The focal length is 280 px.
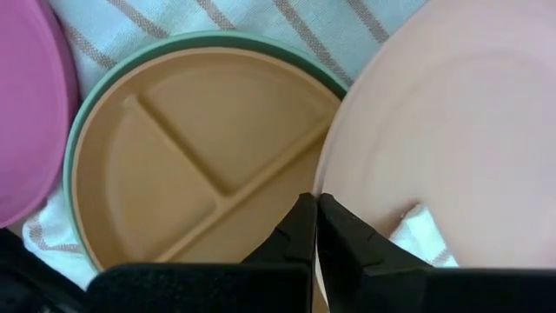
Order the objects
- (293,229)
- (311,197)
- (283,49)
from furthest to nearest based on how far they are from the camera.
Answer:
(283,49) → (311,197) → (293,229)

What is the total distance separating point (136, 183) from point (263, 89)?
10.3 centimetres

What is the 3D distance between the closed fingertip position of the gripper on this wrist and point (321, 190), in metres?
0.010

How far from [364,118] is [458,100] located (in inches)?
1.96

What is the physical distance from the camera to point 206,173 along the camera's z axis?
0.178 metres

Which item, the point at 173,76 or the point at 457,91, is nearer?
the point at 457,91

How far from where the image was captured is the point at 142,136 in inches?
6.81

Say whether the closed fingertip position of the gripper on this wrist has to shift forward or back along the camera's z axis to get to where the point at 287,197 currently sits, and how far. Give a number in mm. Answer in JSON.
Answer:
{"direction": "forward", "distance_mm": 68}

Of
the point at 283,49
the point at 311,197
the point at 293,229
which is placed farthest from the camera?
the point at 283,49

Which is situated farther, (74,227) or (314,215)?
(74,227)

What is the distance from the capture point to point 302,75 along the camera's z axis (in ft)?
0.500

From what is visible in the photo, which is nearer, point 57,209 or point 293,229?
point 293,229

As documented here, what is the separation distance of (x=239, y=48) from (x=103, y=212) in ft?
0.449

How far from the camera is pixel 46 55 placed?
163 millimetres

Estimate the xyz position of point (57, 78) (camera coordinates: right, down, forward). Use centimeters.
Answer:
(-12.9, -4.7, 16.1)

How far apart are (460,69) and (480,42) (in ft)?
0.042

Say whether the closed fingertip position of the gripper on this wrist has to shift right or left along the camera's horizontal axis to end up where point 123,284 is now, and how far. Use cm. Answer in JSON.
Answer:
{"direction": "left", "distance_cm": 3.0}

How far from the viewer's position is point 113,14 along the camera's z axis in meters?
0.160

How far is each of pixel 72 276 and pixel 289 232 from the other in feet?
0.702

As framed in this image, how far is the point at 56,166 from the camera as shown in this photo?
172 millimetres

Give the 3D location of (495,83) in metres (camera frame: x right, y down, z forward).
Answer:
(0.099, -0.035, 0.128)

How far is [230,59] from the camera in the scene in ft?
0.508

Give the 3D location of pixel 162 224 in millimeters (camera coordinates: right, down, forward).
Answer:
(-79, 44, 187)

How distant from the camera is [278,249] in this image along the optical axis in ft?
0.211

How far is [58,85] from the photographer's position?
0.162m

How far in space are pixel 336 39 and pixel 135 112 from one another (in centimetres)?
12.6

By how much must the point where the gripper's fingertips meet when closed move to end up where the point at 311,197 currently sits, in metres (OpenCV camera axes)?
(0.001, -0.005, -0.010)
